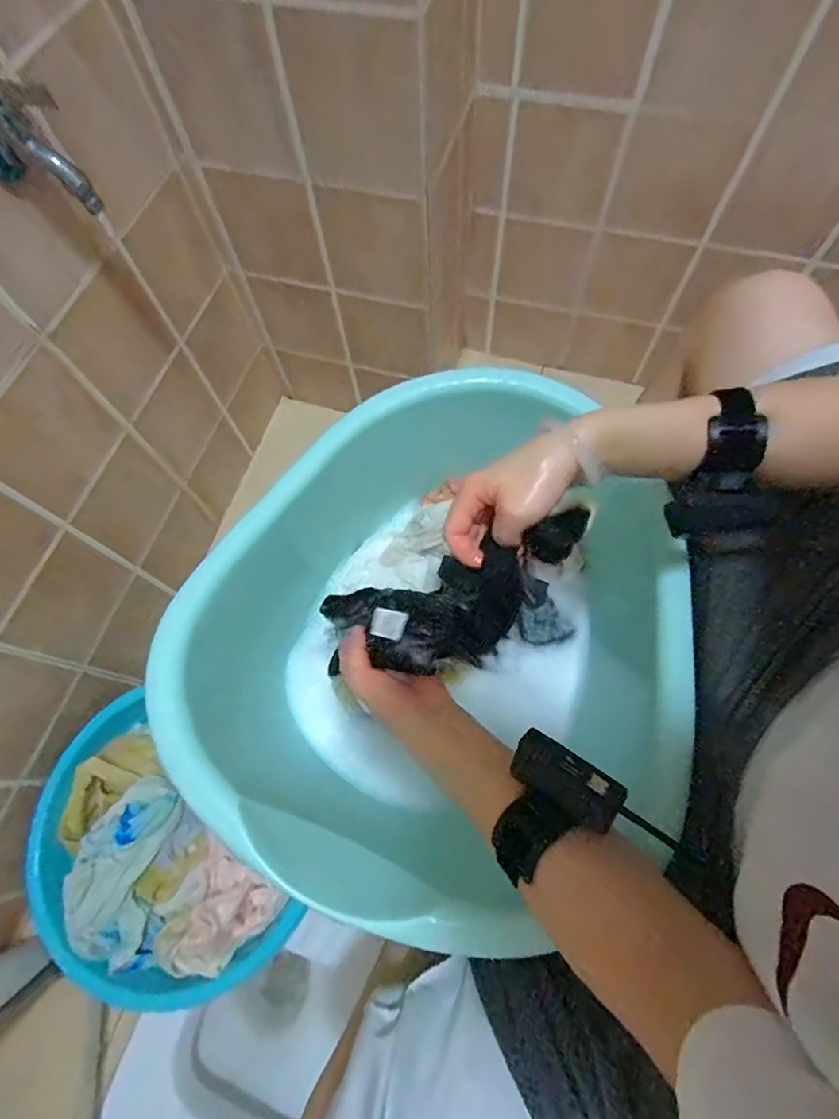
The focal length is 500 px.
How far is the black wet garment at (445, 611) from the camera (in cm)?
46.4
